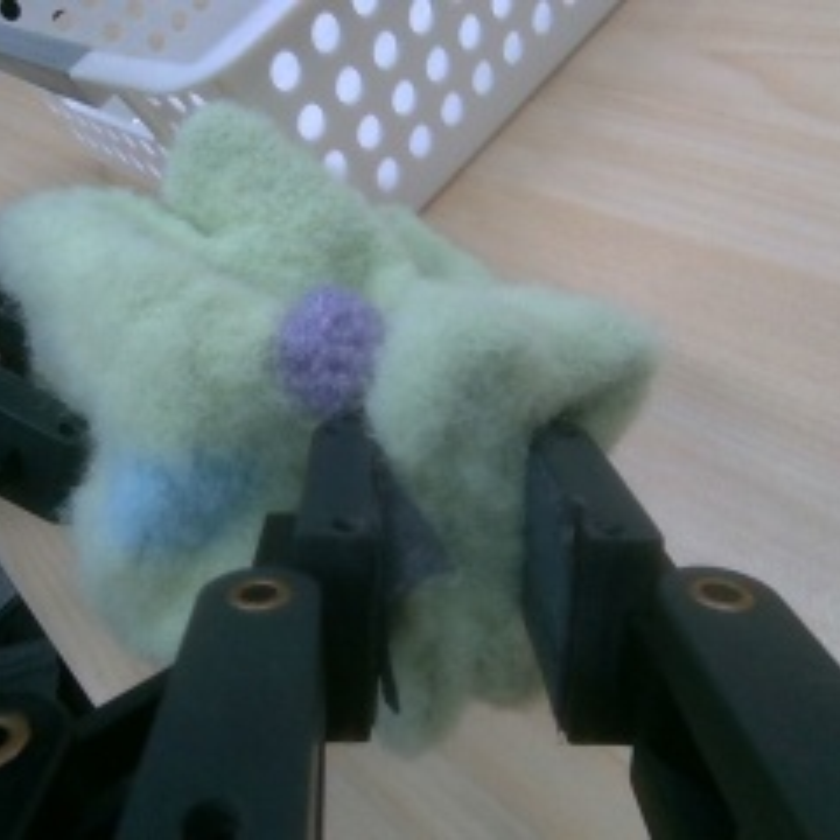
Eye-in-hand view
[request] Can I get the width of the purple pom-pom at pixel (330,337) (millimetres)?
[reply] 12 millimetres
